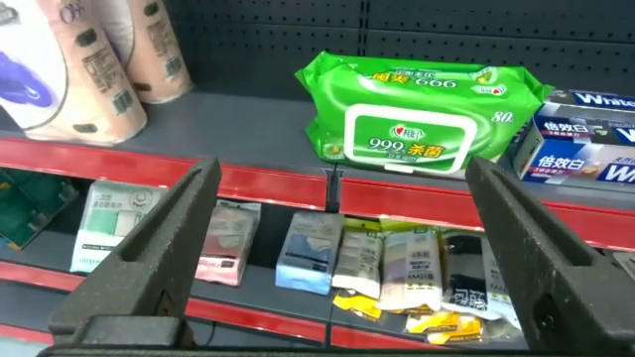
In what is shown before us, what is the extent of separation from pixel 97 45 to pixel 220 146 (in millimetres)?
162

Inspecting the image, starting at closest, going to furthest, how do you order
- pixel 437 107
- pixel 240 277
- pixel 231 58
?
pixel 437 107 < pixel 231 58 < pixel 240 277

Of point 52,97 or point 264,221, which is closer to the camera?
point 52,97

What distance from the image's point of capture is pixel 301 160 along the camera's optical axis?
0.37m

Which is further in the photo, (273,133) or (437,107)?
(273,133)

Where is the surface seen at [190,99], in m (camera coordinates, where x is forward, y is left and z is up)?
(0.476, 0.180, 0.118)

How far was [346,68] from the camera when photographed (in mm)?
296

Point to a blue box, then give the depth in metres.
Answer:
(585, 149), 0.300 metres

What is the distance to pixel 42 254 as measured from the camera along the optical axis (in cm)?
78.2

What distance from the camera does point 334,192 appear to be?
1.188 feet

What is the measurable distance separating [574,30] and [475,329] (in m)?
0.49

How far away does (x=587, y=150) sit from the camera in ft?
0.98

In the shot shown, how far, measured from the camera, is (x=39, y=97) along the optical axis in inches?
14.42

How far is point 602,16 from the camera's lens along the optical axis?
447 millimetres

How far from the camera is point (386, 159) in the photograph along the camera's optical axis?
32.9cm

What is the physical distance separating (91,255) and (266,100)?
0.58 metres

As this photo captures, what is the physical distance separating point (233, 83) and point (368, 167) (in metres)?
0.27

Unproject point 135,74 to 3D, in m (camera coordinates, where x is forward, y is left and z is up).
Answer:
(0.438, 0.239, 0.142)
